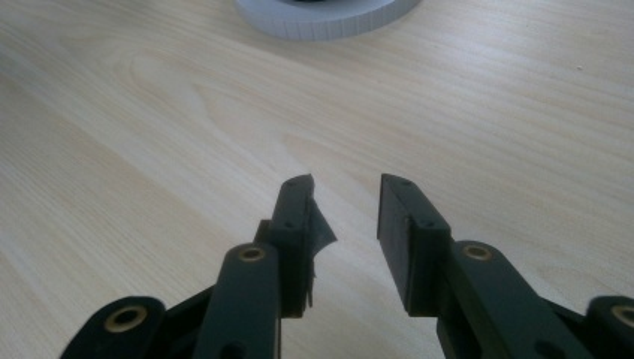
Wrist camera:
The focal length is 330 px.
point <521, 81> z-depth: 18.5cm
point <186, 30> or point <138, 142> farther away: point <186, 30>
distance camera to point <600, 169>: 15.4cm
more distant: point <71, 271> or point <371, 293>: point <71, 271>
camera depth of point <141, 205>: 18.5cm
